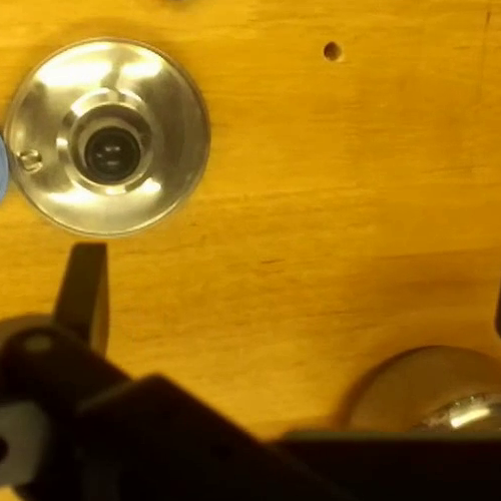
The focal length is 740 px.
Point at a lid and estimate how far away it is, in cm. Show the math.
Position in the image: (105, 119)
Endpoints: (21, 188), (194, 84)
Span in the image = sqrt((194 - 21)^2 + (188 - 84)^2) = 202 px
True span ≈ 9.3 cm
Distance from the camera = focal length * true span / span in the image = 740 * 9.3 / 202 = 34.1 cm
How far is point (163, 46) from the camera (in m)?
0.341
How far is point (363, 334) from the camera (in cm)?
40.9
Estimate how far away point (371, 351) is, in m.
0.413
